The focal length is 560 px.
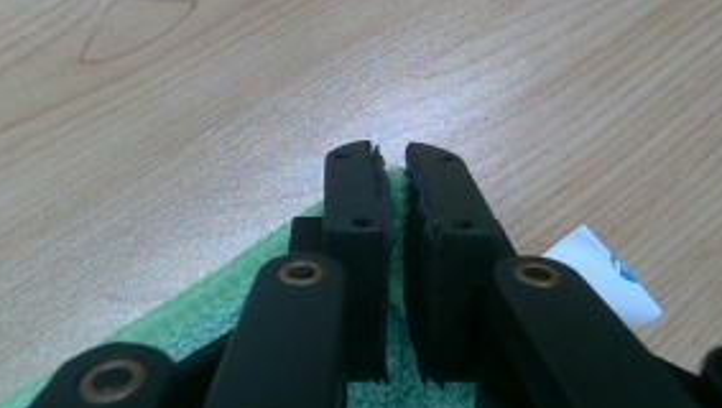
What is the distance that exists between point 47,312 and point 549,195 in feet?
0.37

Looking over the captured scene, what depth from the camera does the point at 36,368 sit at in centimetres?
10.5

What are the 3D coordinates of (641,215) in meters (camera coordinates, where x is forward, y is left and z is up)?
(0.136, -0.068, -0.003)

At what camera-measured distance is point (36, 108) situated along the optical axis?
12.2 centimetres

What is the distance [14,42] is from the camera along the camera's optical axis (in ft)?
0.42

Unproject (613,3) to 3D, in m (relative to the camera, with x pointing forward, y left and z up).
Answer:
(0.157, -0.072, 0.057)

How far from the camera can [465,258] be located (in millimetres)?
79

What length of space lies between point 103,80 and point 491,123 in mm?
93

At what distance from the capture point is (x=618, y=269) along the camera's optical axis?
12.9cm

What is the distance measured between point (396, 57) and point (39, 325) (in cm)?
10.0

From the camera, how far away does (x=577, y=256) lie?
0.13m

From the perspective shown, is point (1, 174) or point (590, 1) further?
point (590, 1)

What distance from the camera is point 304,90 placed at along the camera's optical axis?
134 millimetres

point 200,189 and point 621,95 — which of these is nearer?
point 200,189

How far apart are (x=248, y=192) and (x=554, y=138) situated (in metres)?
0.08

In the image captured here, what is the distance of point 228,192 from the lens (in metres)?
0.12

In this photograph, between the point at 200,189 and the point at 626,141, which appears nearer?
the point at 200,189

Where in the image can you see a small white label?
(600, 286)
